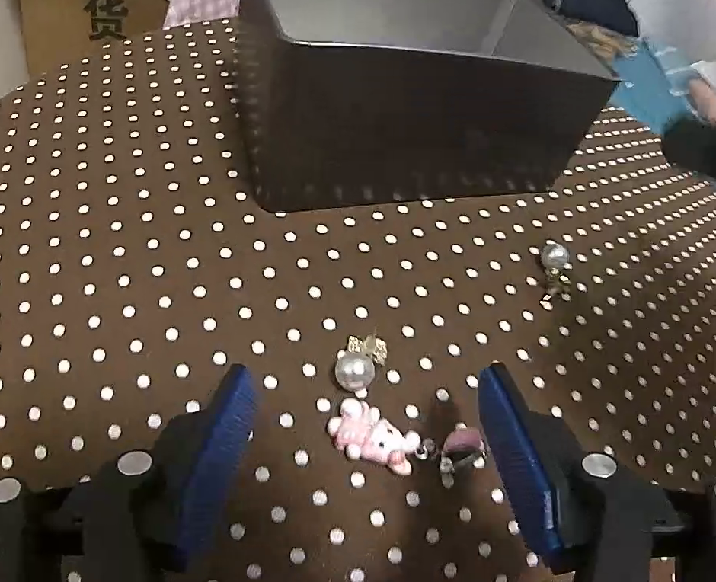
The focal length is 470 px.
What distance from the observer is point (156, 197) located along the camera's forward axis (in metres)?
0.16

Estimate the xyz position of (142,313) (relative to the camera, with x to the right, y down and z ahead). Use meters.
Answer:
(-0.066, 0.008, 0.135)

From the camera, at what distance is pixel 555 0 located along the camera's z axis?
3.456 ft

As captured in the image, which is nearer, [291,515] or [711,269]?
[291,515]

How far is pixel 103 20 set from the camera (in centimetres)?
69.7

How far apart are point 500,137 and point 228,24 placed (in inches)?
7.09

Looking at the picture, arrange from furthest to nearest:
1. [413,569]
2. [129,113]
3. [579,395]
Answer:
1. [129,113]
2. [579,395]
3. [413,569]

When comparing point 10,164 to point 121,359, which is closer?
point 121,359

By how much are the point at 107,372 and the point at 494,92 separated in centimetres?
15.3

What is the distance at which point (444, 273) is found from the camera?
0.562 feet

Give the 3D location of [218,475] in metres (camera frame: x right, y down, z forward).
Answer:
(-0.027, 0.036, 0.085)

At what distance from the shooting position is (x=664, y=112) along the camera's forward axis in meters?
1.05

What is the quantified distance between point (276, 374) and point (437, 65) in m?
0.10

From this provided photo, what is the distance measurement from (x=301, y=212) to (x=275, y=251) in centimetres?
2.1

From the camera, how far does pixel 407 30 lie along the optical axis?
0.438 feet

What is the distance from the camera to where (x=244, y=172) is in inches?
6.94

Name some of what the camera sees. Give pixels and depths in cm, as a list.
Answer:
- box [407, 125]: 14.7 cm
- worktop [27, 277]: 13.0 cm
- pink kitty charm [373, 433]: 12.7 cm

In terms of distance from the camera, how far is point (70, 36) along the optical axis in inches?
28.21
